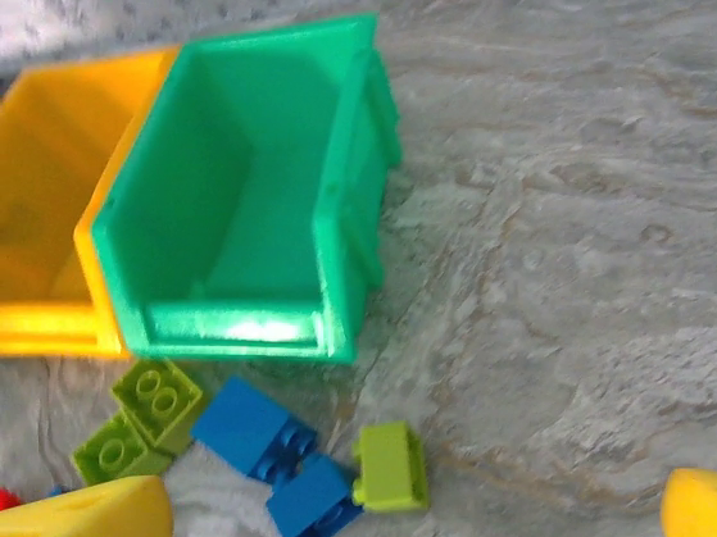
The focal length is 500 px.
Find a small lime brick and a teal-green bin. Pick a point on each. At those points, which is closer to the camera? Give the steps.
Small lime brick: pixel (391, 468), depth ≈ 19.5 cm
Teal-green bin: pixel (237, 245), depth ≈ 31.0 cm
Compare the depths: 19.5 < 31.0
Answer: small lime brick
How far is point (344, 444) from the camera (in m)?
0.24
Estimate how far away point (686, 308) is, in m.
0.23
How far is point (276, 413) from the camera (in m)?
0.22
